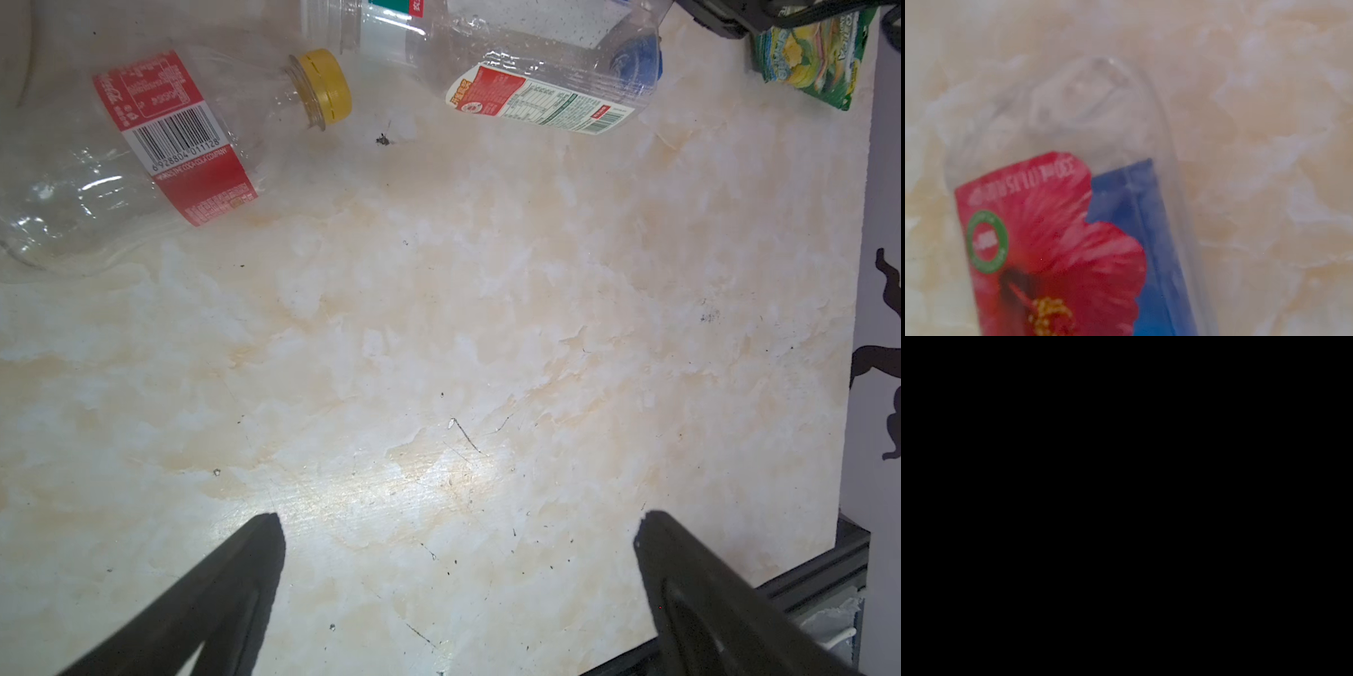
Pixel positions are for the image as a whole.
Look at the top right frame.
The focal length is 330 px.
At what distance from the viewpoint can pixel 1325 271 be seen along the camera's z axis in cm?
11.4

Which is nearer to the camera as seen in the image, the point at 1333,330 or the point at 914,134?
the point at 1333,330

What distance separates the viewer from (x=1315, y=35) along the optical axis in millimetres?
122

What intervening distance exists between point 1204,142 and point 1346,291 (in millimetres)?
68

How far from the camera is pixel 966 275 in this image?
0.126 m

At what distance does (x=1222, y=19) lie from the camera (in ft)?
0.412

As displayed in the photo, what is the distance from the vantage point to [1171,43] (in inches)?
4.98

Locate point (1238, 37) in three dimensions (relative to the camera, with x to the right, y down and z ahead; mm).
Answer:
(41, -45, 125)

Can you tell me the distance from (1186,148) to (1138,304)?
69 mm

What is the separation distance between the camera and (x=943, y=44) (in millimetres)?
135

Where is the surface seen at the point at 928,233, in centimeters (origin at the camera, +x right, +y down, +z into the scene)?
(-7.9, 2.4, 12.9)

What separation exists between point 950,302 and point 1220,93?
0.416 ft

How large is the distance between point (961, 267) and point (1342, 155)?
0.146 meters

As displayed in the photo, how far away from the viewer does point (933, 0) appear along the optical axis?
13.8 cm

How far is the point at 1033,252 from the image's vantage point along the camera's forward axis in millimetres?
65

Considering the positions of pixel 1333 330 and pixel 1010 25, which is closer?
pixel 1333 330
